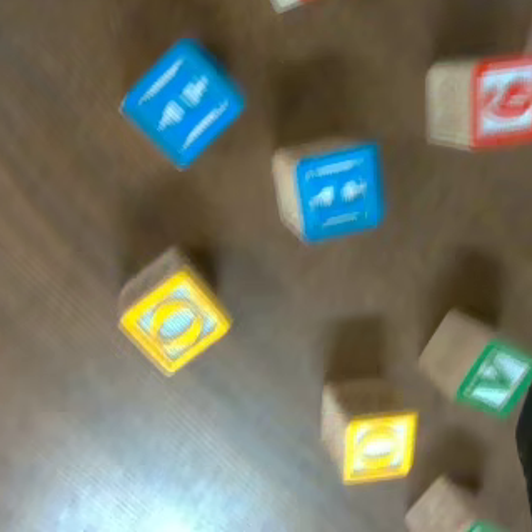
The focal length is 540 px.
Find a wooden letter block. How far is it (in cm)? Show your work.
Location: (367, 432)
Edge pixels: (369, 381), (369, 481)
Size in pixels = 481 - 381 = 100 px
Actual size ≈ 4.2 cm
Distance = focal length * actual size / size in pixels = 540 * 4.2 / 100 = 22.7 cm
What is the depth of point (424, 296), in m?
0.247
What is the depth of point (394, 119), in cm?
22.3
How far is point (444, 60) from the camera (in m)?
0.219
